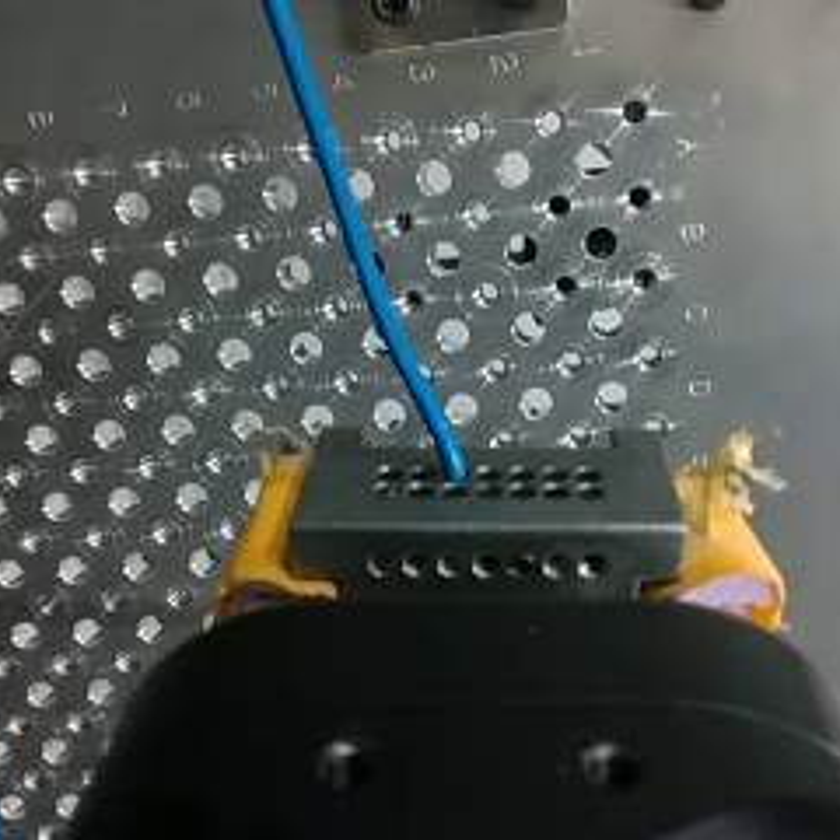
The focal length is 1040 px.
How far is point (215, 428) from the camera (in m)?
0.293
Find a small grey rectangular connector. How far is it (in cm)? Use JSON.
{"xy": [561, 526], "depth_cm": 11.4}
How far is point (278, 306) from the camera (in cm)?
28.1
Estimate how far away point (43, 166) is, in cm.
27.7
